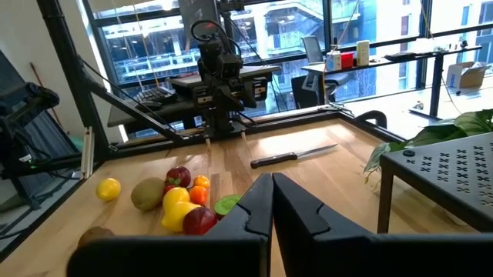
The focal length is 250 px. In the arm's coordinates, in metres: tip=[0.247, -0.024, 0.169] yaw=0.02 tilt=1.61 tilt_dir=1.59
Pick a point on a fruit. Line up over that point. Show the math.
Fruit: pixel (173, 197)
Going straight down, the gripper lands: below the picture
Offset right in the picture ≈ -0.166 m
Offset up in the picture ≈ 0.261 m
Picture right, in the arm's axes = (cos(yaw), sin(yaw)) = (cos(0.02), sin(0.02)) = (1.000, 0.020)
Picture up, in the arm's axes = (-sin(yaw), cos(yaw)) = (-0.020, 1.000)
Move = offset right × picture right + offset up × picture up = -0.166 × (1.000, 0.020) + 0.261 × (-0.020, 1.000) = (-0.171, 0.258) m
New position = tip + move = (0.247, -0.024) + (-0.171, 0.258) = (0.076, 0.234) m
Distance to move = √((-0.171)² + 0.258²) = 0.310 m
Lined up before moving (within 0.02 m)? 0.310 ≥ 0.02, so no
